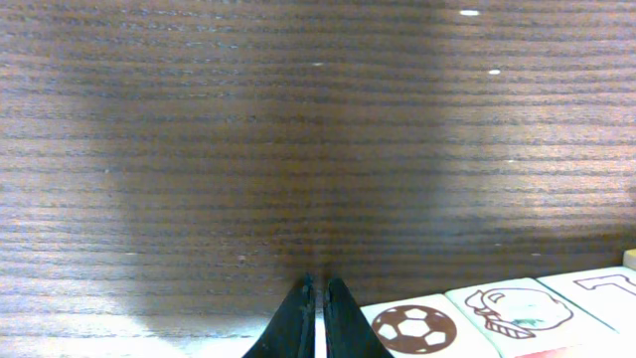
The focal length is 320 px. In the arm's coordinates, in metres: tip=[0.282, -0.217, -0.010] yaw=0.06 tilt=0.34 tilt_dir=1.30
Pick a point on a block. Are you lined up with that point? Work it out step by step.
Block: pixel (411, 316)
Spot straight below the gripper: (316, 290)
Error right in the picture ≈ 0.027 m
Error up in the picture ≈ -0.006 m
Picture right, in the arm's axes = (cos(yaw), sin(yaw)) = (cos(0.06), sin(0.06)) = (0.998, 0.060)
Picture up, in the arm's axes = (-sin(yaw), cos(yaw)) = (-0.060, 0.998)
Move = error right · picture right + error up · picture up = 0.027 · (0.998, 0.060) + (-0.006) · (-0.060, 0.998) = (0.027, -0.004) m
New position = tip + move = (0.282, -0.217) + (0.027, -0.004) = (0.309, -0.221) m
Distance to move = √(0.027² + (-0.004)²) = 0.027 m
Lined up (within 0.02 m)? 0.027 ≥ 0.02, so no
